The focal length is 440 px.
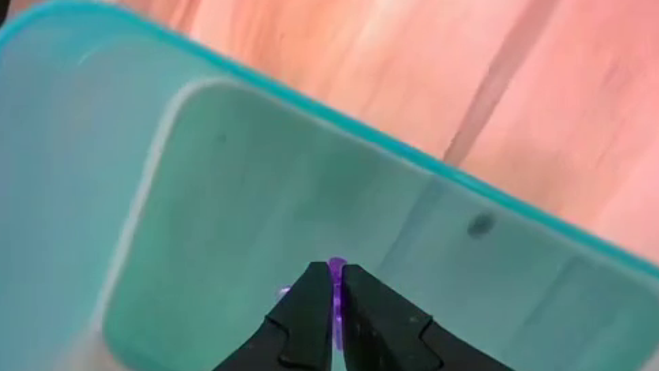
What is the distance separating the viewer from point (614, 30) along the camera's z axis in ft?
0.405

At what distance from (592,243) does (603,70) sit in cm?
4.9

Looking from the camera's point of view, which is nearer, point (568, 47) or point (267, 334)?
point (267, 334)

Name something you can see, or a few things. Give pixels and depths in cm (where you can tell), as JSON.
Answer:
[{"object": "purple trinket", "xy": [335, 296]}, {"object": "empty-looking teal bin", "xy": [61, 190], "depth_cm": 13.6}]

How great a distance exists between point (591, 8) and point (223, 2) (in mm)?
98

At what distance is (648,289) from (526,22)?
0.088m

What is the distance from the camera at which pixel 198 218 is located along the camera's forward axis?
13.8 cm

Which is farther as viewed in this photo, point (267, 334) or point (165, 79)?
point (165, 79)

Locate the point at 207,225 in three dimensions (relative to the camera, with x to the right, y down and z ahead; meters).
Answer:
(-0.039, 0.013, 0.138)

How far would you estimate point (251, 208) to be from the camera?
0.447 ft

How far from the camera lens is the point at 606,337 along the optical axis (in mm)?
143

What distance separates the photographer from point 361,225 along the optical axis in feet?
0.448

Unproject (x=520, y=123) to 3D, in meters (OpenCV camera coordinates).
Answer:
(0.053, -0.017, 0.129)

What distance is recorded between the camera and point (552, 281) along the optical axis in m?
0.139

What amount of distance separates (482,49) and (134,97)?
0.101 metres

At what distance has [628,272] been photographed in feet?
0.451

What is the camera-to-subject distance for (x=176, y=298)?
144mm

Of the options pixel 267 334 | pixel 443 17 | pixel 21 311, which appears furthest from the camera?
pixel 21 311
